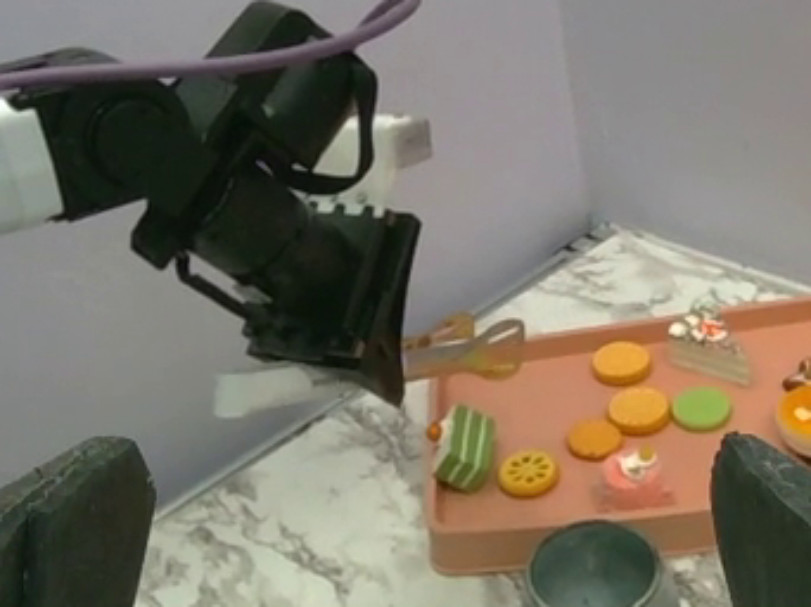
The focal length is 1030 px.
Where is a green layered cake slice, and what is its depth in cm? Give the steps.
Location: (465, 432)
Endpoints: (462, 406), (462, 489)
Apparent span = 489 - 406 = 83 px
Actual span ~ 6.5 cm
Depth = focal length * actual span / apparent span = 1030 * 6.5 / 83 = 80.7 cm
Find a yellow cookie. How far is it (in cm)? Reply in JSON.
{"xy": [641, 409], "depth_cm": 80.0}
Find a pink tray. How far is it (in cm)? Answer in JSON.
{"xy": [487, 527], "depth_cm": 71.7}
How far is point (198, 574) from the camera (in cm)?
78.7
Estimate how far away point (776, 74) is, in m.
0.845
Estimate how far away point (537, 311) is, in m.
0.989
